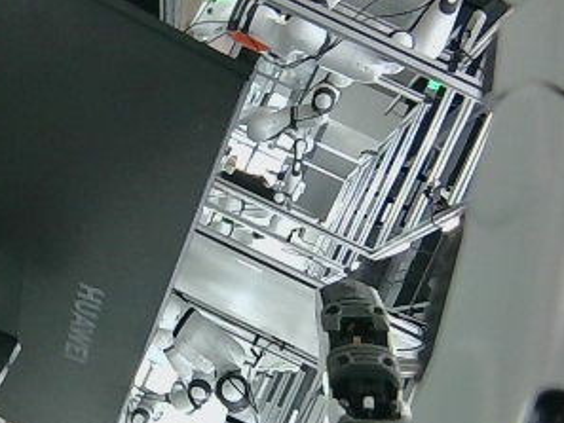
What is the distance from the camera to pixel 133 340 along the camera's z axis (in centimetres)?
62.5

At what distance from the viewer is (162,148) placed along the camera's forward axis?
482 millimetres

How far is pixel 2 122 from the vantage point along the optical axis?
0.508 meters

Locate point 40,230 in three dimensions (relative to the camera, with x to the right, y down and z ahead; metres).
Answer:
(-0.159, 0.012, 0.568)

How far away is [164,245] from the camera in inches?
21.27

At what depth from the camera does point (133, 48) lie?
44.4 cm

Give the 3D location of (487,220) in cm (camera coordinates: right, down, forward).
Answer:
(3.0, 0.1, 13.4)

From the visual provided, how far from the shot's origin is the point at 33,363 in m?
0.691

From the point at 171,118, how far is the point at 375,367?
0.214 meters

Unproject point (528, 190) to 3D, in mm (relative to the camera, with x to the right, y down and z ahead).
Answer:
(36, -3, 136)

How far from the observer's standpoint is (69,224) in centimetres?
55.3

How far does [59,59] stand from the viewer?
0.464m

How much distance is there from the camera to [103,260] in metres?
0.569
